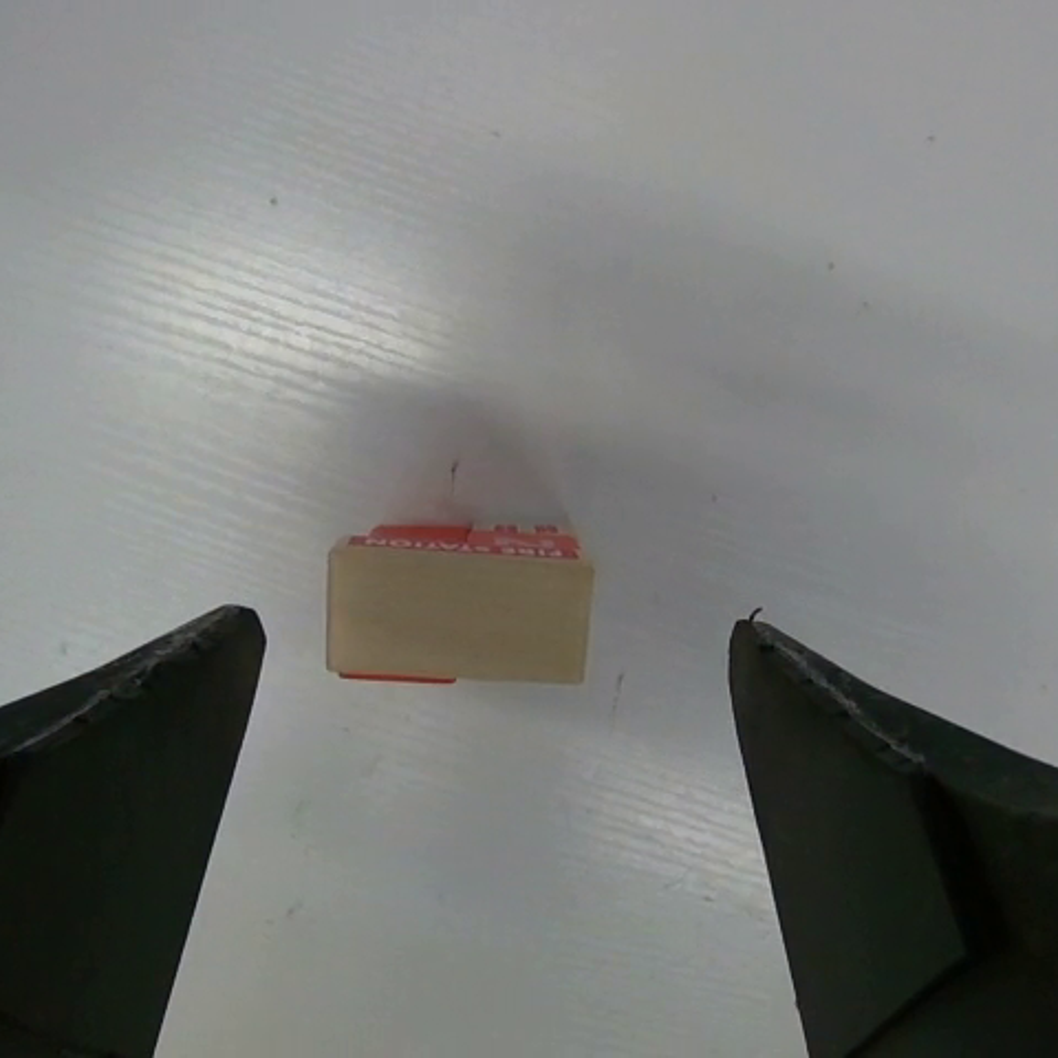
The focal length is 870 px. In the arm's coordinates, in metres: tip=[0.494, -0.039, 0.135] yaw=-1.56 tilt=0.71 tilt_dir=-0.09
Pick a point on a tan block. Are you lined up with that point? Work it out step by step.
Tan block: at (461, 620)
Spot straight below the gripper: (481, 576)
Gap right in the image ≈ -0.004 m
Gap up in the image ≈ -0.010 m
Image right, in the arm's axes = (cos(yaw), sin(yaw)) = (cos(-1.56), sin(-1.56)) = (0.011, -1.000)
Image up, in the arm's axes = (-sin(yaw), cos(yaw)) = (1.000, 0.011)
Move = gap right × image right + gap up × image up = -0.004 × (0.011, -1.000) + (-0.010) × (1.000, 0.011) = (-0.010, 0.004) m
New position = tip + move = (0.494, -0.039) + (-0.010, 0.004) = (0.484, -0.035) m
Distance to move = √((-0.010)² + 0.004²) = 0.011 m
Lined up (within 0.02 m)? 0.011 < 0.02, so yes
